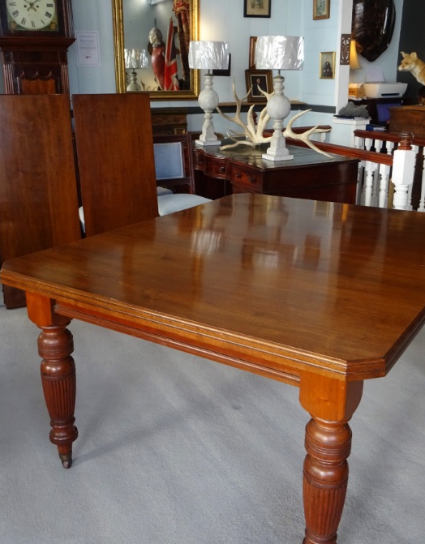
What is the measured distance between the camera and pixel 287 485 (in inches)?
71.1

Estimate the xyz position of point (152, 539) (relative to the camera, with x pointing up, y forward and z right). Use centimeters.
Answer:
(-74, 160, -17)

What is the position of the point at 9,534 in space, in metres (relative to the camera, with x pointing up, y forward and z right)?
(-0.73, 1.63, -0.57)

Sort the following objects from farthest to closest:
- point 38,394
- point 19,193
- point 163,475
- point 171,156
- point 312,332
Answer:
point 171,156
point 19,193
point 38,394
point 163,475
point 312,332

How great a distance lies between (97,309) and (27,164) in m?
1.64

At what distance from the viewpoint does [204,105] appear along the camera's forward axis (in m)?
4.10

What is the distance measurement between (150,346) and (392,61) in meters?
5.22

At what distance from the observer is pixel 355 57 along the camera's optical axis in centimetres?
593

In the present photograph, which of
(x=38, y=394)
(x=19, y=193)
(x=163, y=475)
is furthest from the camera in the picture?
(x=19, y=193)

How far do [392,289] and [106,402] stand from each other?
1.31m

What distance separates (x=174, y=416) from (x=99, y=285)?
88cm

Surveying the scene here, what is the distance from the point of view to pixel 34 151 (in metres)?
2.81

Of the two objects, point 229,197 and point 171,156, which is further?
point 171,156

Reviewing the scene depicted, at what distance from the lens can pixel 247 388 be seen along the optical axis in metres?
2.37

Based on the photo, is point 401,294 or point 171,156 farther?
point 171,156

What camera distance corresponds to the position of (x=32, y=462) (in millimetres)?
1930

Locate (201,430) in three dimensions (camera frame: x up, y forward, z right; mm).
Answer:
(-581, 2099, -39)

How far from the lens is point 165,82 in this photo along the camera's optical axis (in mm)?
5113

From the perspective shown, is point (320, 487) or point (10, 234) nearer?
point (320, 487)

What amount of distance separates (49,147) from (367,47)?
4532mm

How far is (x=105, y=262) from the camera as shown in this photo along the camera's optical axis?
5.55 feet

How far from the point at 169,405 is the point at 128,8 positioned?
12.6 feet

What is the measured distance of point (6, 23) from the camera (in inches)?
160
